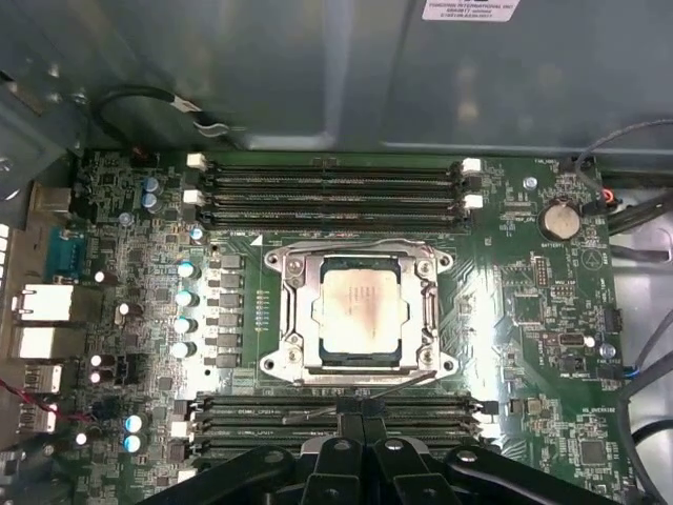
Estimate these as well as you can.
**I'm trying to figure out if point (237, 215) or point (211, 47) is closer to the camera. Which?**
point (211, 47)

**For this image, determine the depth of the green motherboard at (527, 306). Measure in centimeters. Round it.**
23 centimeters

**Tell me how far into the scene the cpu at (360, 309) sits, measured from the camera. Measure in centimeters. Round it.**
22 centimeters

